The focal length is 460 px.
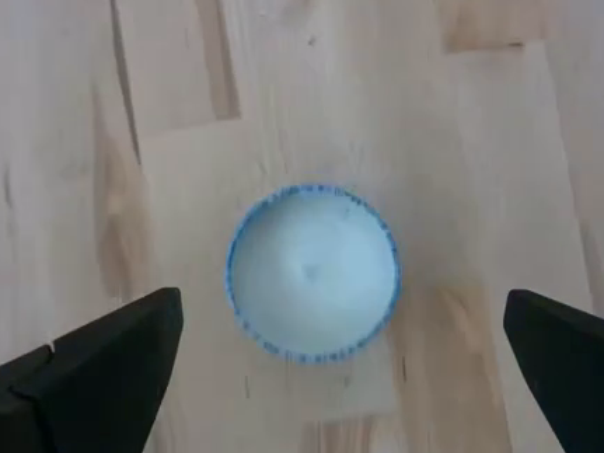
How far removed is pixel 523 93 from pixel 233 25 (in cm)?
11.7

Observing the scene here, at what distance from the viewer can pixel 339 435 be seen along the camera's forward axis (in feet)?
0.556

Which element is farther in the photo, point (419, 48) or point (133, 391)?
point (419, 48)

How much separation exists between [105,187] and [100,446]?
0.394ft

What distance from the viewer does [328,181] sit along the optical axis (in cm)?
17.4

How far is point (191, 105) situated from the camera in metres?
0.175

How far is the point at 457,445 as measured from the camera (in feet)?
0.556

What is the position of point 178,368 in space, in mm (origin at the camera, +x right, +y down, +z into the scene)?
(-46, 53, 170)

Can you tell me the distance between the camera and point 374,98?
17.6 centimetres

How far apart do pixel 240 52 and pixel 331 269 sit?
94 mm

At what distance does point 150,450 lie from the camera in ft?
0.554

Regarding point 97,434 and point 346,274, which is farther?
point 346,274

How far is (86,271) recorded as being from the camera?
172mm

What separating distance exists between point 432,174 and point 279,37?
0.080 meters

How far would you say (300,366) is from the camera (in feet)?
0.560

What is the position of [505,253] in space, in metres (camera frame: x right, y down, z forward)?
(0.078, 0.010, 0.173)

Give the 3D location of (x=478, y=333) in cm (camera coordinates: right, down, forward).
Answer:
(6.7, 4.1, 17.2)

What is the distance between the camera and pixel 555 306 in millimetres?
94

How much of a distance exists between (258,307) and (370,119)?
84 mm

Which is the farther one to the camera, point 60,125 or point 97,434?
point 60,125

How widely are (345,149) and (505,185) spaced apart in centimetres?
6.3
